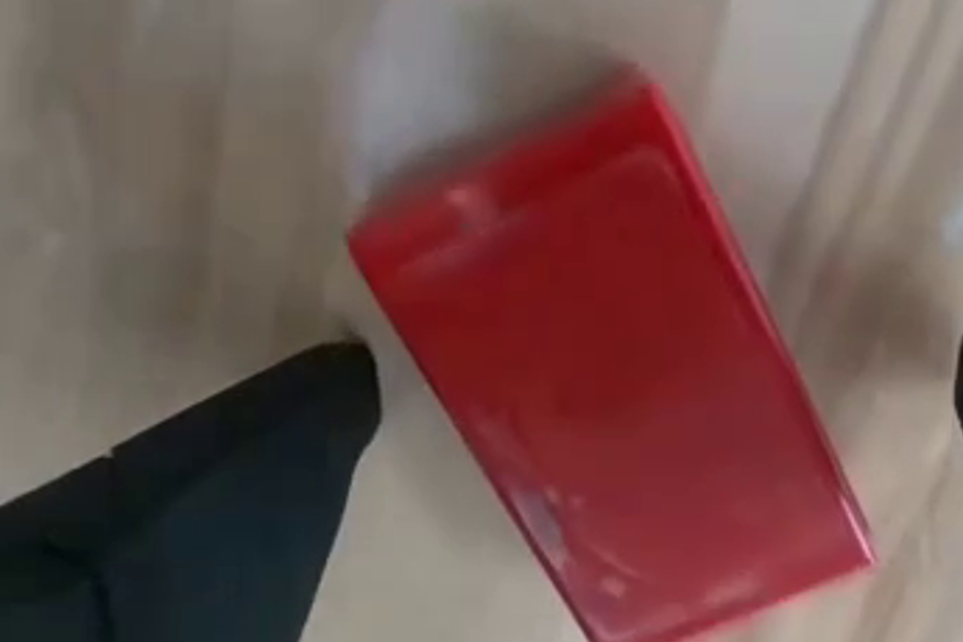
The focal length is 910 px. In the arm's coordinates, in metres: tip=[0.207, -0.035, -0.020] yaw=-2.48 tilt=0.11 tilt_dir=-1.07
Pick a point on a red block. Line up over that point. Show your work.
Red block: at (615, 381)
Spot straight below the gripper: (679, 364)
Error right in the image ≈ -0.008 m
Error up in the image ≈ 0.008 m
Image right, in the arm's axes = (cos(yaw), sin(yaw)) = (cos(-2.48), sin(-2.48)) = (-0.789, -0.614)
Image up, in the arm's axes = (-sin(yaw), cos(yaw)) = (0.614, -0.789)
Move = error right × image right + error up × image up = -0.008 × (-0.789, -0.614) + 0.008 × (0.614, -0.789) = (0.011, -0.001) m
New position = tip + move = (0.207, -0.035) + (0.011, -0.001) = (0.218, -0.036) m
Distance to move = √(0.011² + (-0.001)²) = 0.011 m
Lined up before moving (within 0.02 m)? 0.011 < 0.02, so yes
